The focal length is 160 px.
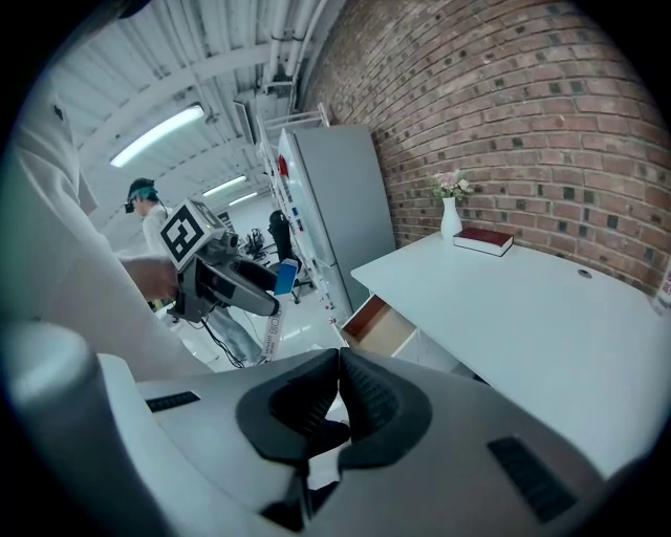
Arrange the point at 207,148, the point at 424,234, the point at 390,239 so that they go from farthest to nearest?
the point at 207,148 → the point at 390,239 → the point at 424,234

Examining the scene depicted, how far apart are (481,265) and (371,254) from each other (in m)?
0.781

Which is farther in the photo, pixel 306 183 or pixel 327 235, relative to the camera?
pixel 327 235

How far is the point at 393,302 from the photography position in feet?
1.524

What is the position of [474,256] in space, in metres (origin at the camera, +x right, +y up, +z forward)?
(0.558, 0.043, 0.524)

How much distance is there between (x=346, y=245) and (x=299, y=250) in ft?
4.374

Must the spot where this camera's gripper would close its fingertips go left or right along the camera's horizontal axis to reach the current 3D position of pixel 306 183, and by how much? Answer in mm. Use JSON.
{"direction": "left", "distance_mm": 174}

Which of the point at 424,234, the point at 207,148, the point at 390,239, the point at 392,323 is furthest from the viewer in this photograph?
the point at 207,148

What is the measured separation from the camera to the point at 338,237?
105.1cm

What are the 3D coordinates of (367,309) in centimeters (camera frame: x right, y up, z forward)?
(15.3, -21.4, 76.9)

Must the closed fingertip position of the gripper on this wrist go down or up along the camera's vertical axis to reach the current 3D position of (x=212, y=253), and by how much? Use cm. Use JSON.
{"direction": "up", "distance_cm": 7.1}

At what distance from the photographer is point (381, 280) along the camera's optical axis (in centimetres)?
59.7

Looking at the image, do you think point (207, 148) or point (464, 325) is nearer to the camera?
point (464, 325)

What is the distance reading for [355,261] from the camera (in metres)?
1.156

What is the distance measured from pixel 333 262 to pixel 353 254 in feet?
0.521

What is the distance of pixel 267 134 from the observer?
1184 millimetres

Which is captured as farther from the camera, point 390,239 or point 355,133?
point 390,239

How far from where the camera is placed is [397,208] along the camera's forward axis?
3.736 feet

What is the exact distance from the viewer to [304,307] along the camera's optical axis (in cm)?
206.2

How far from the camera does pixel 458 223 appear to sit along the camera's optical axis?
25.63 inches

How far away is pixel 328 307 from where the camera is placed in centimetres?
178.6

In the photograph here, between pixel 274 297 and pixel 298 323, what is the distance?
1.785 metres

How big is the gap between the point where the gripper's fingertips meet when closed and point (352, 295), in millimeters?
1141

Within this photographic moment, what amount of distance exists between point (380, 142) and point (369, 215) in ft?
1.882

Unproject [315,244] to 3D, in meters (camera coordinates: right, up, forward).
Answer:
(-0.177, 0.180, 1.273)

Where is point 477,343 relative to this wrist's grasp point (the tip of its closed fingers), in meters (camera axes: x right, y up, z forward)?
(0.307, -0.110, 0.146)

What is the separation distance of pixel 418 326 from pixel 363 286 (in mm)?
888
